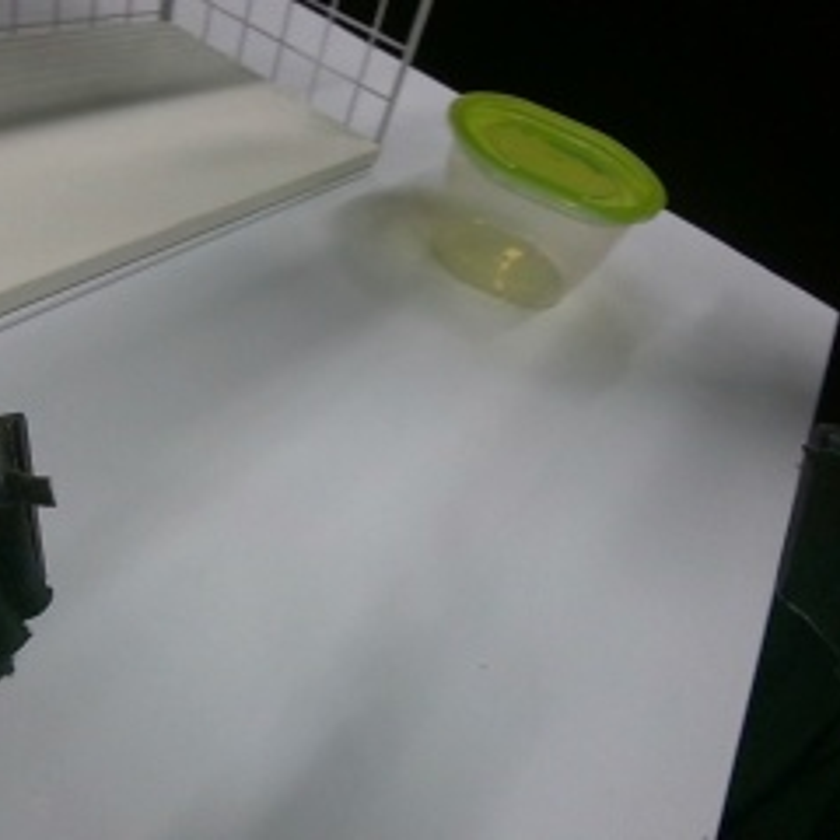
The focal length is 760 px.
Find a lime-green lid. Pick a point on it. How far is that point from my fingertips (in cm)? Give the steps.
Where the fingertips would meet: pixel (404, 471), depth ≈ 11.4 cm
Lime-green lid: pixel (537, 134), depth ≈ 36.5 cm
Ahead = object depth - fingertip depth = 36.5 - 11.4 = 25.1 cm
Right of the fingertips ≈ 8.6 cm
Down from the fingertips ≈ -14.5 cm
Total distance = sqrt(ahead^2 + right^2 + down^2) = sqrt(25.1^2 + 8.6^2 + (-14.5)^2) = 30.2 cm
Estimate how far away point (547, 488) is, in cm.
26.8
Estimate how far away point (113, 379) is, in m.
0.242
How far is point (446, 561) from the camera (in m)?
0.230
